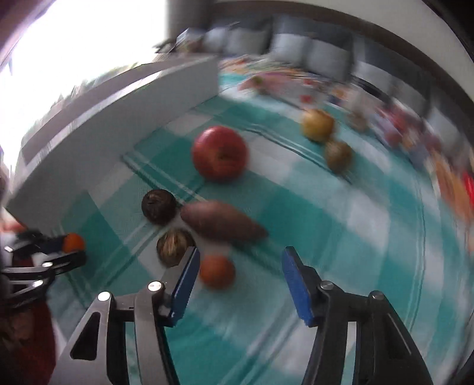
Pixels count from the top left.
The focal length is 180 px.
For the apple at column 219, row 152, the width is 2.5 in.
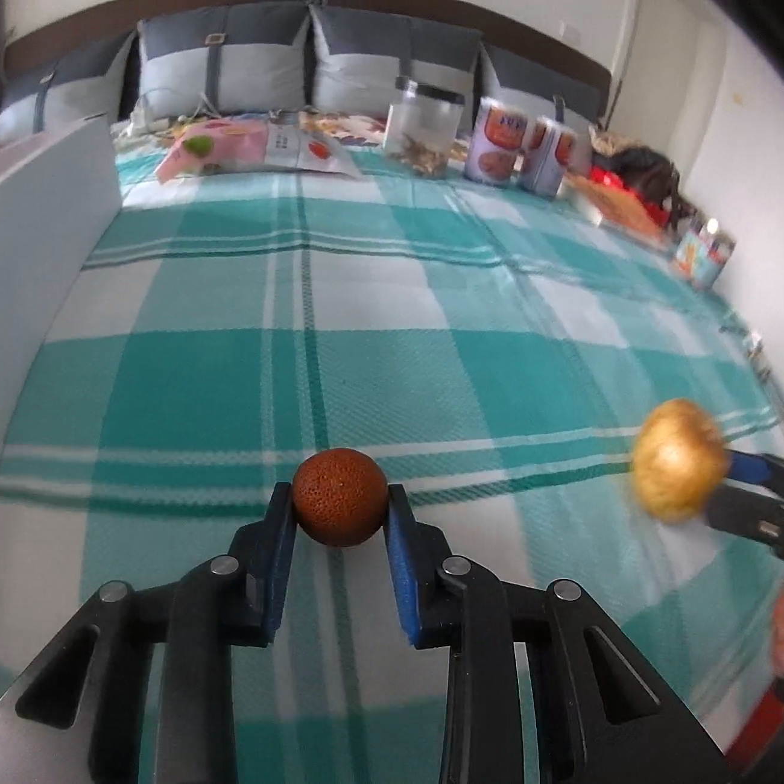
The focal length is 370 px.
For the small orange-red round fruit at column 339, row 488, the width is 1.1 in.
